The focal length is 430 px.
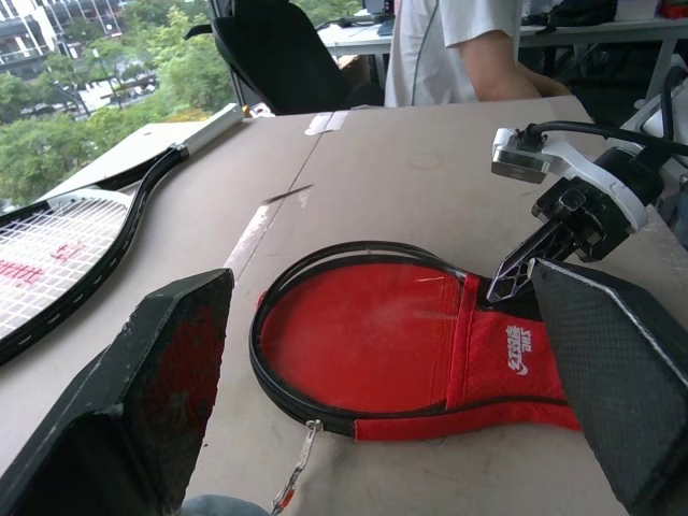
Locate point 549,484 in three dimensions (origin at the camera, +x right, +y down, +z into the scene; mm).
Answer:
(108, 120, 220)

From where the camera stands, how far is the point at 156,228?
49.3 centimetres

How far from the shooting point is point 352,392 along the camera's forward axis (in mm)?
273

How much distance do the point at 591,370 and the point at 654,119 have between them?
0.954ft

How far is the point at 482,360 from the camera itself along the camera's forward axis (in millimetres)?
274

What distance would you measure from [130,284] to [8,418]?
14.7 centimetres

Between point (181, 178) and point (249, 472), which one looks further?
point (181, 178)

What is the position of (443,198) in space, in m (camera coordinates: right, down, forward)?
(0.106, -0.065, 0.460)

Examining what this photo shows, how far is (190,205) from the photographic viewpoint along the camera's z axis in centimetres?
52.7

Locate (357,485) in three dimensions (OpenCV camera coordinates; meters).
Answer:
(0.007, 0.126, 0.232)

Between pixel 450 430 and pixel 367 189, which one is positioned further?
pixel 367 189

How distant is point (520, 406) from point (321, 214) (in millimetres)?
288

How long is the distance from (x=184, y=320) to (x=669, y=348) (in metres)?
0.076

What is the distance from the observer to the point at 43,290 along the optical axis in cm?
40.9

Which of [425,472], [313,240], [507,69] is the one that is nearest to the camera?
[425,472]

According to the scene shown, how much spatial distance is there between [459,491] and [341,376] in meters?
0.099

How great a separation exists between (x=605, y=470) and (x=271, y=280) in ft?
1.088

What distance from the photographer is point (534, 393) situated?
0.833 feet

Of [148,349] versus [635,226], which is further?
[635,226]

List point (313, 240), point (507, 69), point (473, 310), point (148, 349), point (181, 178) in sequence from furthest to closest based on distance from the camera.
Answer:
point (507, 69) → point (181, 178) → point (313, 240) → point (473, 310) → point (148, 349)

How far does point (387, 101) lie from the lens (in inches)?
36.79

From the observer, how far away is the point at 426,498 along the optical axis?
0.731 ft

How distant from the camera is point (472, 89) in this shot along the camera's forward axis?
0.841 meters
